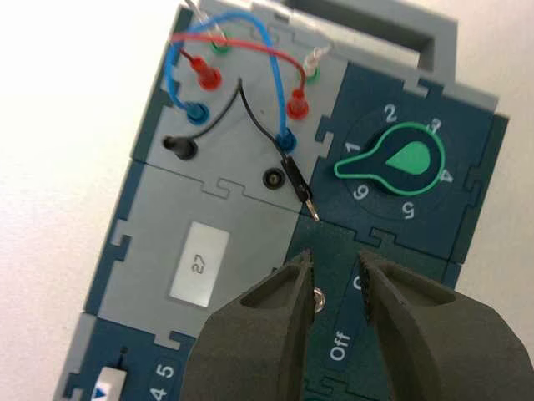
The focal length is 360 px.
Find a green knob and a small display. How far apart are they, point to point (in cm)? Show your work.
Green knob: pixel (402, 159), depth ≈ 20.7 cm
Small display: pixel (199, 264), depth ≈ 22.4 cm
Difference in the image plane ≈ 13.7 cm
Depth difference = 22.4 - 20.7 = 1.7 cm
Distance = √(difference in the image plane² + depth difference²) = √(13.7² + 1.7²) = 13.8 cm
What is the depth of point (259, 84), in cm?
22.3
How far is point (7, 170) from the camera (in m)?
0.30
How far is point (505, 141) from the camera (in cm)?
32.0
